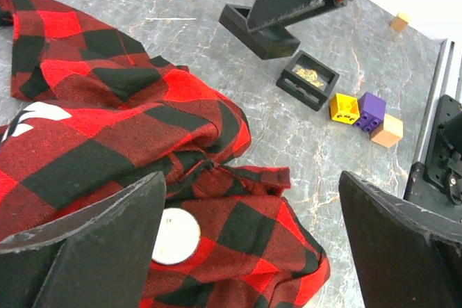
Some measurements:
object width the yellow brick at (344, 110) (centimeters)	3.9
far object the round badge at (178, 234) vs the garment	round badge
the yellow brick at (344, 110) distance from lens (centimeters)	39.9
the yellow brick at (344, 110) distance from the garment at (125, 119) (centimeters)	29.6
